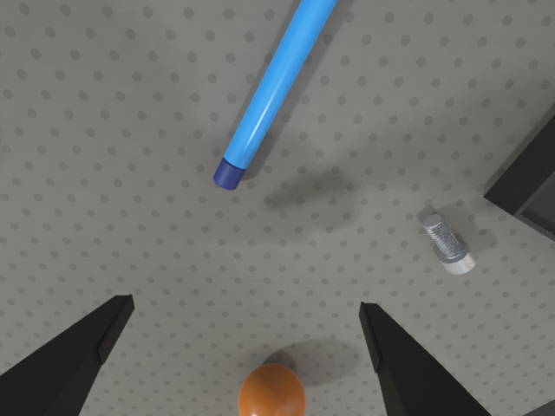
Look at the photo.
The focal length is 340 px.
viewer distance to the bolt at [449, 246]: 16.5 cm
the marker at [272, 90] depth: 13.5 cm
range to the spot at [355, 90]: 14.7 cm
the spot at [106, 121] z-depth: 15.1 cm
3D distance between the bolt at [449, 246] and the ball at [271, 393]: 12.1 cm
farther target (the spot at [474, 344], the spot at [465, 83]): The spot at [474, 344]
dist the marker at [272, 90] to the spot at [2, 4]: 11.2 cm
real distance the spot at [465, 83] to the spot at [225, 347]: 19.1 cm
